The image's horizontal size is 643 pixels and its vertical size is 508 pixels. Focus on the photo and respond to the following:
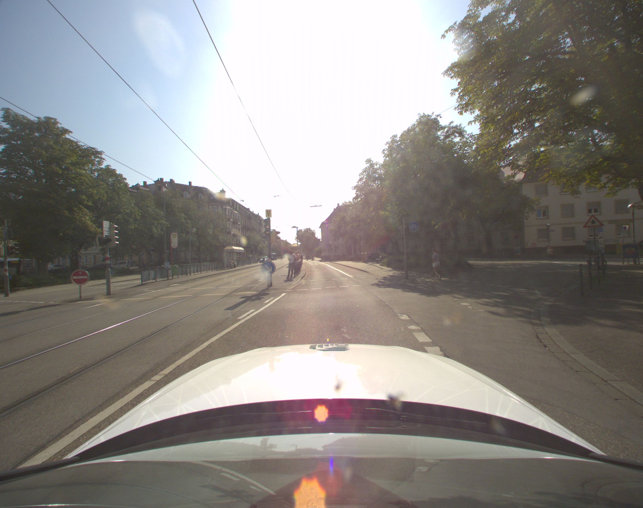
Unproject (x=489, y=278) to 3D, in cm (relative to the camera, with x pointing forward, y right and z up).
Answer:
(1188, 805, -125)

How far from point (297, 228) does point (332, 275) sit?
667cm

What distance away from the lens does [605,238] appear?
101ft

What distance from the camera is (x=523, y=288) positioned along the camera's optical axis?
8.59 meters

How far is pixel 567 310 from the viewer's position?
5.58 m

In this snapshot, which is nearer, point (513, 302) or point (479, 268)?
point (513, 302)

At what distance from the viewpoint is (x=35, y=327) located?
5.90 metres

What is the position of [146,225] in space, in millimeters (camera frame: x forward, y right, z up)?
(27690, -20636, 3041)

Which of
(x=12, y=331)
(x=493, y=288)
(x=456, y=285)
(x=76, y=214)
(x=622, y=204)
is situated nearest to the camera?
(x=12, y=331)

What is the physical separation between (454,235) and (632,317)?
4627 centimetres

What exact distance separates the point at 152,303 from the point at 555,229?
36.2 m

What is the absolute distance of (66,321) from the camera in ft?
21.3

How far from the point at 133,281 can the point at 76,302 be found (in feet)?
39.1

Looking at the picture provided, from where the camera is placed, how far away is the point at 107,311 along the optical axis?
24.8 feet

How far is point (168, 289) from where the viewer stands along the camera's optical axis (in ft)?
42.4

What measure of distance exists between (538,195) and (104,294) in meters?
46.0

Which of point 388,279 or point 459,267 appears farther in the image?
point 459,267

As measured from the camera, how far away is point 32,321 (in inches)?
263

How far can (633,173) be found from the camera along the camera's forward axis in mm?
12180

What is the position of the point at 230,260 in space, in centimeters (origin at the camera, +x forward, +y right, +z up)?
(3154, -1257, -102)

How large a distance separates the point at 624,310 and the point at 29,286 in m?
28.7

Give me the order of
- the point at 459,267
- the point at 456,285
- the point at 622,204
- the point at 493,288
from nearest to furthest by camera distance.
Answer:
the point at 493,288 < the point at 456,285 < the point at 459,267 < the point at 622,204

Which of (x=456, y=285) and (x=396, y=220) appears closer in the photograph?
(x=456, y=285)
